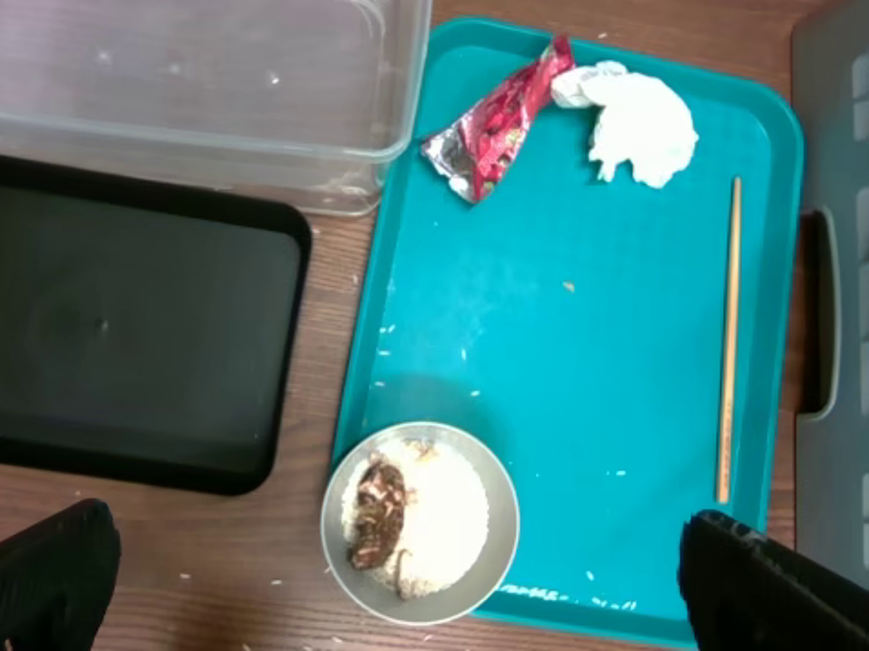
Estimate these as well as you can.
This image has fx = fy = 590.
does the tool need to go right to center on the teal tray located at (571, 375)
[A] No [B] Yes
B
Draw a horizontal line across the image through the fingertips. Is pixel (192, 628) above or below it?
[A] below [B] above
A
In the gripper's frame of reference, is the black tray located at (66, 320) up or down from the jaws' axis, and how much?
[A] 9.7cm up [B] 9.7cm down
B
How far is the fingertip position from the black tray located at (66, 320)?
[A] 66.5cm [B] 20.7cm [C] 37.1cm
C
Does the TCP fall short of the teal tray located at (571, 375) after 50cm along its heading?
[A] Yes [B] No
B
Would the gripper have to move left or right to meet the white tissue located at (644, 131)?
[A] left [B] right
B
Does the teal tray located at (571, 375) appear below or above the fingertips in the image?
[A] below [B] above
B
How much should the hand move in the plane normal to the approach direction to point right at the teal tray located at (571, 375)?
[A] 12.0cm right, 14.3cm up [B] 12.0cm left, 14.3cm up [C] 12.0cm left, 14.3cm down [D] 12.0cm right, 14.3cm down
D
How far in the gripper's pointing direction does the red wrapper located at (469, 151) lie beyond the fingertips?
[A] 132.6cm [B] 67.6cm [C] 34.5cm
C
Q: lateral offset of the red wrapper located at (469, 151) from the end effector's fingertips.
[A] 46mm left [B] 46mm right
B
